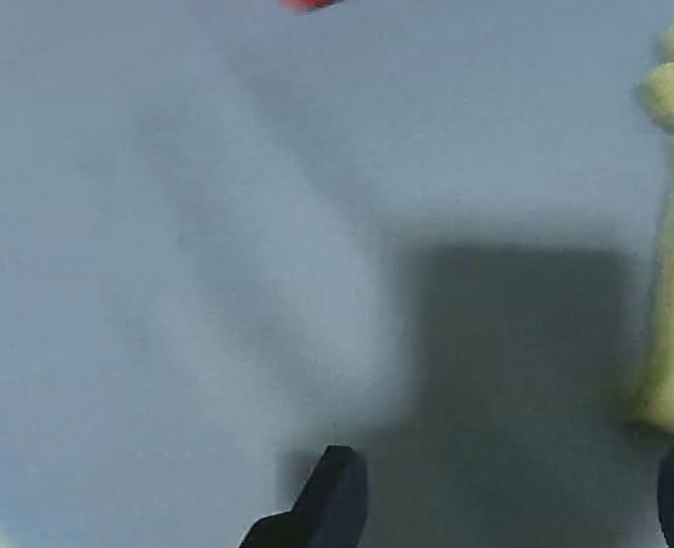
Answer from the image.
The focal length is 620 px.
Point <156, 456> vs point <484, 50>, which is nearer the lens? point <156, 456>
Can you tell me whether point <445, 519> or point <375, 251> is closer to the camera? point <445, 519>
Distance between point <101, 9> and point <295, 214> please 12.7 centimeters
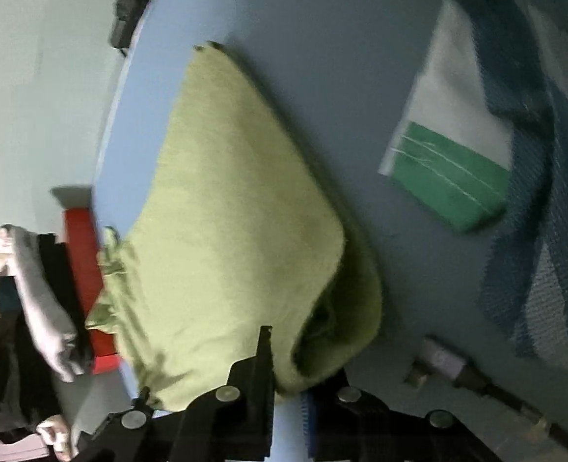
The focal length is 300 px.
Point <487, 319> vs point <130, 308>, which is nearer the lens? point <487, 319>
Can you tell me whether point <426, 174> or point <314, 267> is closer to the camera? point <426, 174>
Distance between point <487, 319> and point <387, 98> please 8.3 centimeters
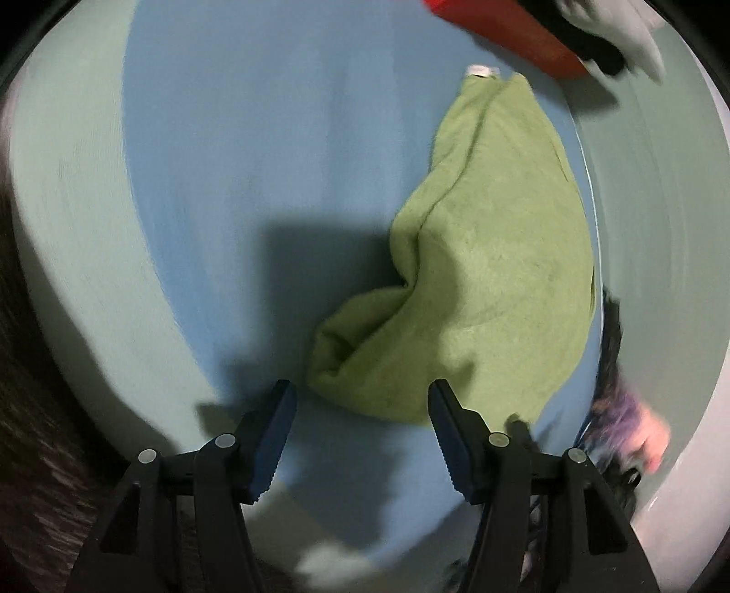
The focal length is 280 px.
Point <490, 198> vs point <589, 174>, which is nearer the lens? point <490, 198>
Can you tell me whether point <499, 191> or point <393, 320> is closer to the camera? point <393, 320>
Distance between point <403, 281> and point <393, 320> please 2.7 centimeters
